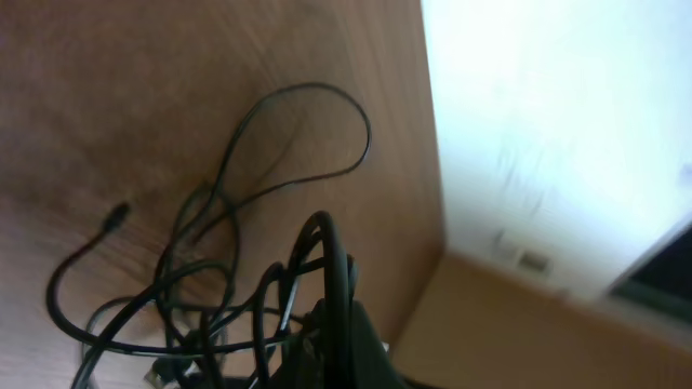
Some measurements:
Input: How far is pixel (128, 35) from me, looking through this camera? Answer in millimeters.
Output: 188 mm
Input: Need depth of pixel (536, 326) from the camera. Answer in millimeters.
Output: 860 mm
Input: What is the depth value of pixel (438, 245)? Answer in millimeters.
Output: 928 mm
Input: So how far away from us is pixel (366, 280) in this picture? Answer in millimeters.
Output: 588 mm
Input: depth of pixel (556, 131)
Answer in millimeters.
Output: 481 mm
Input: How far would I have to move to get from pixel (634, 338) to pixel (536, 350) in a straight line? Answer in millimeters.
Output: 207 mm
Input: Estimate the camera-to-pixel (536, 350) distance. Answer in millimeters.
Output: 831 mm
